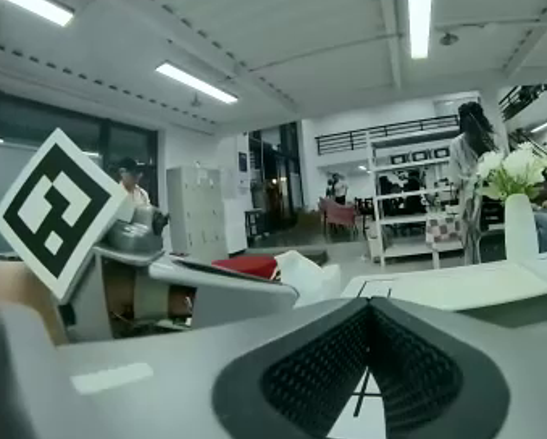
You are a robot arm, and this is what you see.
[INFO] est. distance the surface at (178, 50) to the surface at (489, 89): 428 centimeters.
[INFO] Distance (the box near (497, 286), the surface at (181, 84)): 397 centimeters.
